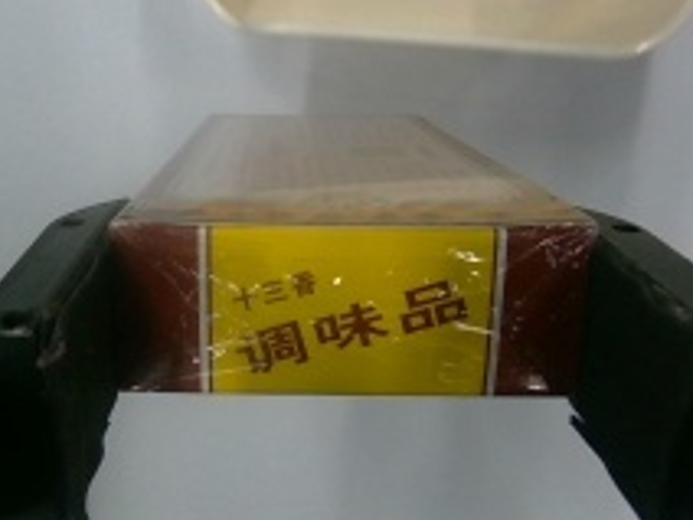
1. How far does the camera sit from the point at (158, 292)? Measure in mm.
84 millimeters
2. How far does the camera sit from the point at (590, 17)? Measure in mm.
244 millimeters
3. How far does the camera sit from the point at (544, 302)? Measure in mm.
89 millimeters
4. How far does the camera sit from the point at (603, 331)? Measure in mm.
88 millimeters
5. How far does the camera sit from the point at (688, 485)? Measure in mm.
78 millimeters
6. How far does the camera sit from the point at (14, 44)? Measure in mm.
267 millimeters
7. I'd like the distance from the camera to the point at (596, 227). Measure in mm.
88 millimeters
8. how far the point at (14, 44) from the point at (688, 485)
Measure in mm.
275 millimeters
